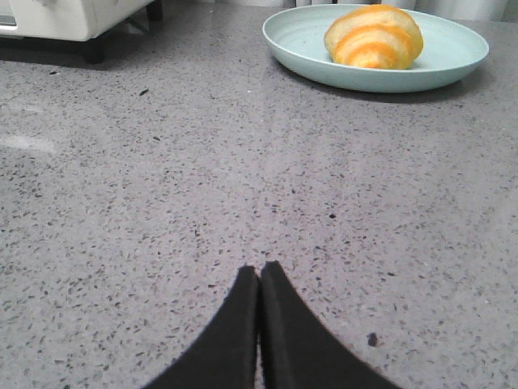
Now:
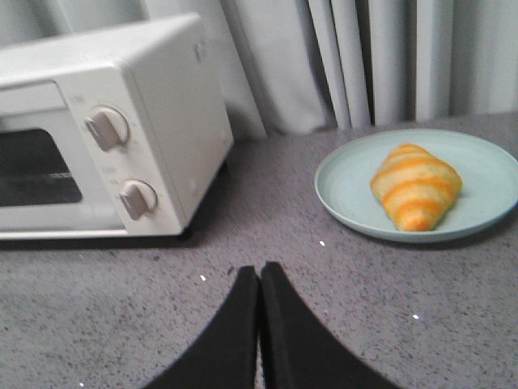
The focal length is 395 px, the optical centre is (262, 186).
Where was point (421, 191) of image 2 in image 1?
[380, 36]
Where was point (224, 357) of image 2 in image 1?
on the gripper
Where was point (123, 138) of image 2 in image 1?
out of view
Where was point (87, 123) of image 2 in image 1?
out of view
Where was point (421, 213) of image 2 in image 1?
[376, 57]
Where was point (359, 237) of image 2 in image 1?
[303, 85]
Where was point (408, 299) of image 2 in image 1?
[347, 134]
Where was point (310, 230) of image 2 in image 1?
[248, 74]
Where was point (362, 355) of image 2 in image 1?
[286, 170]
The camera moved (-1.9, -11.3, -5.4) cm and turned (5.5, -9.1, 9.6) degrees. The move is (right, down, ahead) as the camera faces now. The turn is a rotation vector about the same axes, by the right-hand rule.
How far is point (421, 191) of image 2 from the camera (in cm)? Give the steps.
In image 1: (380, 36)
Lens distortion: small
Corrected for the turn = (380, 36) rotated by (-5.5, 9.1, -9.6) degrees = (422, 48)
Parallax in y = 48 - 191 = -143 px
Pixels from centre = 48 - 186 = -138 px
Depth = (focal length × move down - pixels from centre × move ahead) / parallax = (395 × (-11.3) - (-138) × (-5.4)) / (-143) = (-4463.5 - 745.2) / (-143) = -5208.7 / (-143) = 36.4 cm
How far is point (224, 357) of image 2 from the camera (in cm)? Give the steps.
In image 1: it moves with the camera, so can't triangulate
Depth by eye ≈ 6.9 cm
